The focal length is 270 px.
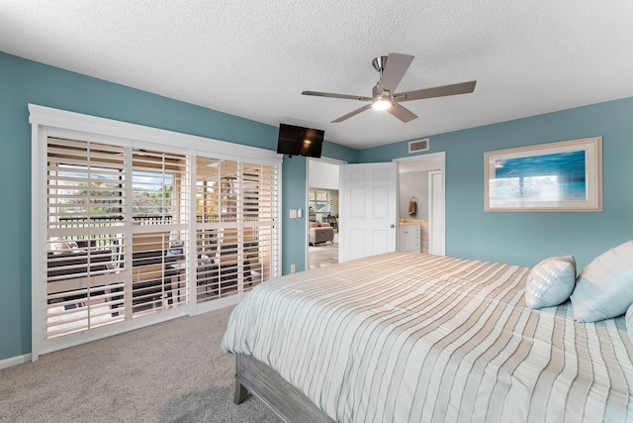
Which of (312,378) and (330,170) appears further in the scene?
(330,170)

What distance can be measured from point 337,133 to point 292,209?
136 centimetres

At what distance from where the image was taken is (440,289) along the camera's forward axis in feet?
5.25

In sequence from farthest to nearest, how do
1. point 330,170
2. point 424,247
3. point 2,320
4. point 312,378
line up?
point 330,170 → point 424,247 → point 2,320 → point 312,378

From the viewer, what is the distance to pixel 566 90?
262 centimetres

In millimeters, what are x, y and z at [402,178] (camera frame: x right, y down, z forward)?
(2319, -885, 7250)

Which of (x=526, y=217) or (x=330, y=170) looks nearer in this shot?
(x=526, y=217)

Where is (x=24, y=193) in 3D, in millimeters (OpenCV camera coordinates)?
(-2284, -139, 2090)

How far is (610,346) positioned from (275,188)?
11.1ft

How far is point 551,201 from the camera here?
322 centimetres

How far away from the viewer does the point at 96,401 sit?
1.67m

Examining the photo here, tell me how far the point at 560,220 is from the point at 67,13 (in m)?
4.85

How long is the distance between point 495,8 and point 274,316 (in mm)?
2148

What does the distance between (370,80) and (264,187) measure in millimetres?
1929

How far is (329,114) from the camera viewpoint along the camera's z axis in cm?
329

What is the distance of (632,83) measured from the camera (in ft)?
8.08

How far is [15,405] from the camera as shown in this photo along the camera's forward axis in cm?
164

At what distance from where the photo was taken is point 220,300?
10.6ft

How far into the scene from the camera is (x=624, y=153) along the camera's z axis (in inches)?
111

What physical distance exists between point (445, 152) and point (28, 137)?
4.67 meters

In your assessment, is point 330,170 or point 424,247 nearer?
point 424,247

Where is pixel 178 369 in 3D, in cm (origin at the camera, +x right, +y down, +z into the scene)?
(-103, 118, 200)

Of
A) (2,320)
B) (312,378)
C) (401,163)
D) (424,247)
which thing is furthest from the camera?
(424,247)
